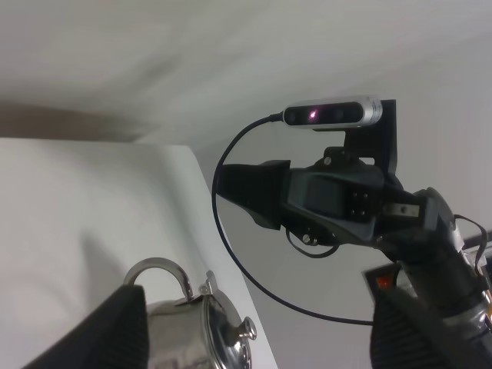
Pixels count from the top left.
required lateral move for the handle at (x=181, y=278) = Left
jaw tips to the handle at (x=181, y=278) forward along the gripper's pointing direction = 23 centimeters
